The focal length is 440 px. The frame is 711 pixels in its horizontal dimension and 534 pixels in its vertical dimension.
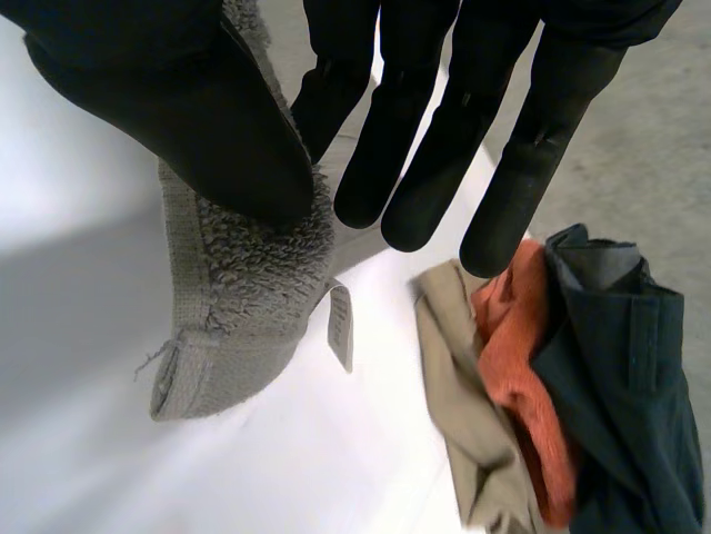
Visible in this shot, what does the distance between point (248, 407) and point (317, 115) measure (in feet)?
0.562

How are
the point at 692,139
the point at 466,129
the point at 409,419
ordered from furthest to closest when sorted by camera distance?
the point at 692,139, the point at 409,419, the point at 466,129

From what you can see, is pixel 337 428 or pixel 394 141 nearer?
pixel 394 141

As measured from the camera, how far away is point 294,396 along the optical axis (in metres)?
0.263

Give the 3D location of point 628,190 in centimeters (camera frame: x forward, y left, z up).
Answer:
(61.6, -39.3, 10.3)

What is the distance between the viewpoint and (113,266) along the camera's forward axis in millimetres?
212

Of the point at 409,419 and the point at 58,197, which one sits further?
the point at 409,419

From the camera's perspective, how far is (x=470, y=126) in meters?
0.125

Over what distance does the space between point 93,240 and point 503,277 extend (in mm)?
330

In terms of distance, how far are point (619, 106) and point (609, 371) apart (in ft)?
1.553

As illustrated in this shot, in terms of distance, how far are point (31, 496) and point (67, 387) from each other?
0.040 m

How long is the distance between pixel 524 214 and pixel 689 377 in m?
0.745

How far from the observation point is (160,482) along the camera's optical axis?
19.4 centimetres

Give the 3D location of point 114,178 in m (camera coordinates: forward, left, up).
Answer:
(0.229, 0.124, 0.045)

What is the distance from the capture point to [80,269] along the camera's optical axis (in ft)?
0.660

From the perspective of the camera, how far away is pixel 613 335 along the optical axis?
25.9 centimetres

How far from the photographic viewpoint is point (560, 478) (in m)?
0.303

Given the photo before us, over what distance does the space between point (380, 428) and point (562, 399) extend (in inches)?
4.78

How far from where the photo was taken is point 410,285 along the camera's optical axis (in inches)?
15.51

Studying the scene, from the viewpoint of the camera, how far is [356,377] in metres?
0.305

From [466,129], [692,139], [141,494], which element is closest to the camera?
[466,129]

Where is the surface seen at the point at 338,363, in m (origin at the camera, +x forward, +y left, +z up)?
(0.297, 0.009, -0.068)

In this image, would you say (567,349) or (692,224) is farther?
(692,224)
